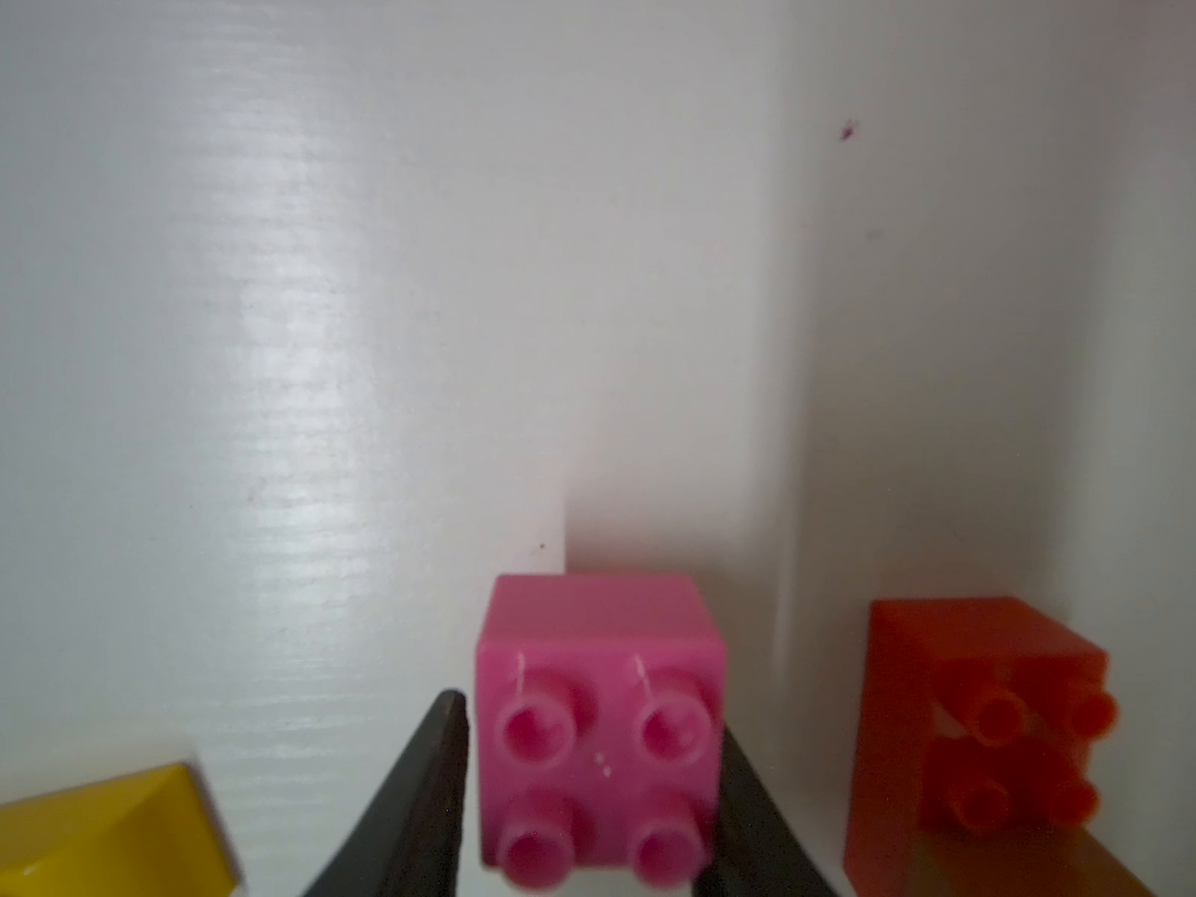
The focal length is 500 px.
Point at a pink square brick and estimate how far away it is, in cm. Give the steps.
Position in the image: (599, 652)
Edge pixels: (477, 731), (722, 731)
Size in pixels = 722 - 477 = 245 px
Real size ~ 3.2 cm
Distance = focal length * real size / size in pixels = 500 * 3.2 / 245 = 6.5 cm
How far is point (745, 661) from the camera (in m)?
0.104
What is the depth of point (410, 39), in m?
0.079
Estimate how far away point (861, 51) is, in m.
0.083
